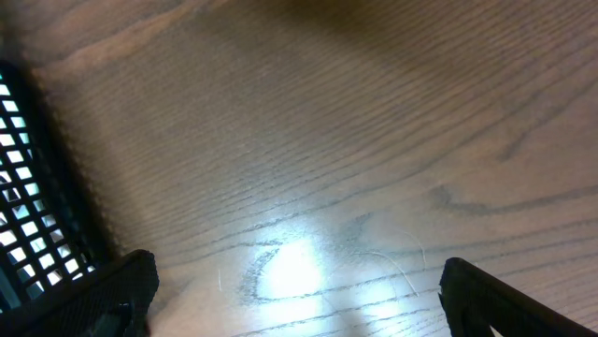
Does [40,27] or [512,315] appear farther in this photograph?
[40,27]

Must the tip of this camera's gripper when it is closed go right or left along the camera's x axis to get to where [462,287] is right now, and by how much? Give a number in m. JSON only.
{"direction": "right", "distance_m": 0.047}

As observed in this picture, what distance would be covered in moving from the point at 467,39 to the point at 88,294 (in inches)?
9.35

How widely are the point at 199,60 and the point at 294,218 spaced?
138mm

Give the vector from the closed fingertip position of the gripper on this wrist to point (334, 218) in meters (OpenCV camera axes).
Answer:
(0.029, 0.005, 0.140)

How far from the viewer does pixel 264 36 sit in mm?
213

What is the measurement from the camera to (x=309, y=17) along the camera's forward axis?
20.7 centimetres

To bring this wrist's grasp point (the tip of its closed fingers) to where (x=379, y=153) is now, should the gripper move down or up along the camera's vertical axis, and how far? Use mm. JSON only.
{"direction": "up", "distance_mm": 44}

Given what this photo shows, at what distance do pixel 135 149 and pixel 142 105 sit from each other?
0.035 metres

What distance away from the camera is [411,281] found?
0.783 ft

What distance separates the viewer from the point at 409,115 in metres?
0.214

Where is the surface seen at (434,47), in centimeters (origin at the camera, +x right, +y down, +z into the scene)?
(9.3, -8.1, 20.3)

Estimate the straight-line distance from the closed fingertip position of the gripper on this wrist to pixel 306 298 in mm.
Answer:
173

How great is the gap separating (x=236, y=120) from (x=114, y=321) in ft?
0.545

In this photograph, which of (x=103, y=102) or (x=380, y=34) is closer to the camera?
(x=380, y=34)

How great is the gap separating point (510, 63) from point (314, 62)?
13.1 cm

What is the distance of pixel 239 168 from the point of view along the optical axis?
0.768 feet

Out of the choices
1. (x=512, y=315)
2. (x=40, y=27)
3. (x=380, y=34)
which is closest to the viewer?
(x=512, y=315)

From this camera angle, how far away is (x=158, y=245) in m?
0.255

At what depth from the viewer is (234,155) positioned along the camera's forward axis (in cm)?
23.2

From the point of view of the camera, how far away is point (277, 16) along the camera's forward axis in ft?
0.686

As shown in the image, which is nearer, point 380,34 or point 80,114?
point 380,34

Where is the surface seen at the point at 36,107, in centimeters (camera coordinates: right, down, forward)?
(-20.4, -4.7, 23.6)

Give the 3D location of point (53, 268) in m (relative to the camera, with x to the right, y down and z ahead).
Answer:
(-0.165, 0.069, 0.204)

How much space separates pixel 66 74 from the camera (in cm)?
23.3

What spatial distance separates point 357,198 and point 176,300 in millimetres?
181

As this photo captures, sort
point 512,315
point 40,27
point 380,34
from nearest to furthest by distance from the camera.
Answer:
point 512,315, point 380,34, point 40,27
